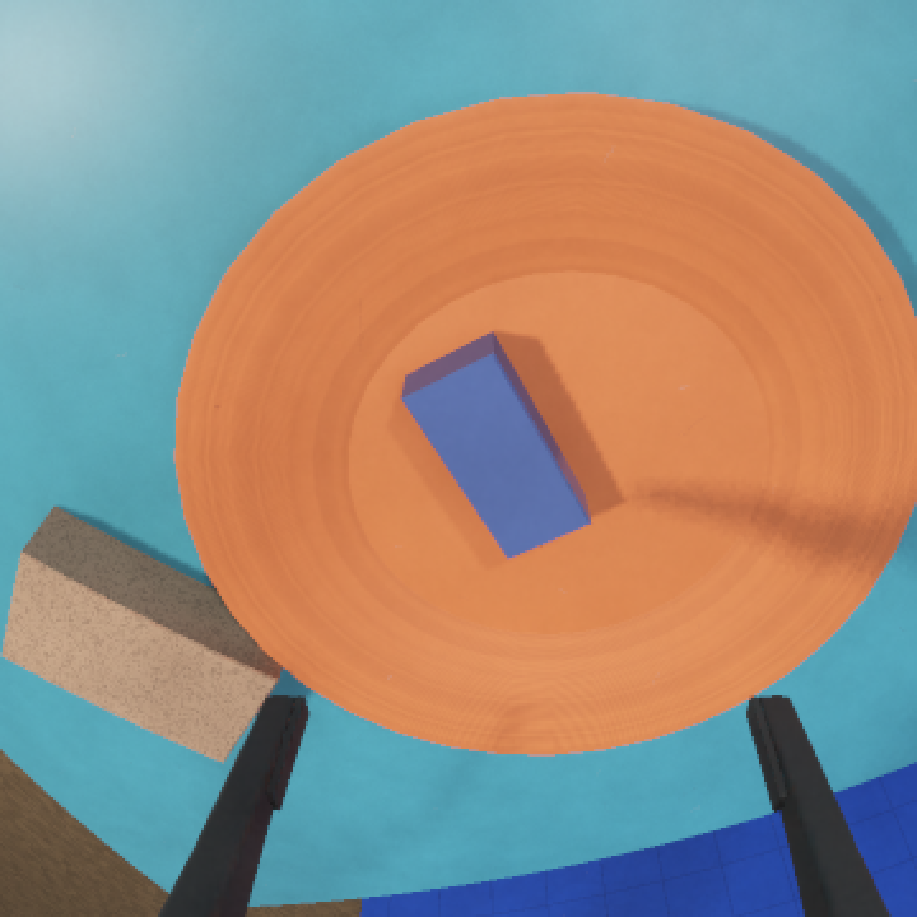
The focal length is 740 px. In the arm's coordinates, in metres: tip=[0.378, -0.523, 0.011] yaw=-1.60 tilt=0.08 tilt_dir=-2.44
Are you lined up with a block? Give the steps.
Block: at (497, 447)
Spot straight below the gripper: (509, 455)
Gap right in the picture ≈ -0.004 m
Gap up in the picture ≈ 0.002 m
Picture right, in the arm's axes = (cos(yaw), sin(yaw)) = (cos(-1.60), sin(-1.60)) = (-0.029, -1.000)
Picture up, in the arm's axes = (-sin(yaw), cos(yaw)) = (1.000, -0.029)
Move = gap right × picture right + gap up × picture up = -0.004 × (-0.029, -1.000) + 0.002 × (1.000, -0.029) = (0.002, 0.004) m
Target = tip + move = (0.378, -0.523) + (0.002, 0.004) = (0.380, -0.519) m
Length of the move = √(0.002² + 0.004²) = 0.004 m
Lined up (within 0.02 m)? 0.004 < 0.02, so yes
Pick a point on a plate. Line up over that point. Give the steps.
Plate: at (643, 368)
Spot straight below the gripper: (509, 455)
Gap right in the picture ≈ 0.040 m
Gap up in the picture ≈ 0.017 m
Picture right, in the arm's axes = (cos(yaw), sin(yaw)) = (cos(-1.60), sin(-1.60)) = (-0.029, -1.000)
Picture up, in the arm's axes = (-sin(yaw), cos(yaw)) = (1.000, -0.029)
Move = gap right × picture right + gap up × picture up = 0.040 × (-0.029, -1.000) + 0.017 × (1.000, -0.029) = (0.016, -0.040) m
Target = tip + move = (0.378, -0.523) + (0.016, -0.040) = (0.394, -0.563) m
Length of the move = √(0.016² + (-0.040)²) = 0.043 m
Already lined up (within 0.02 m)? 0.043 ≥ 0.02, so no
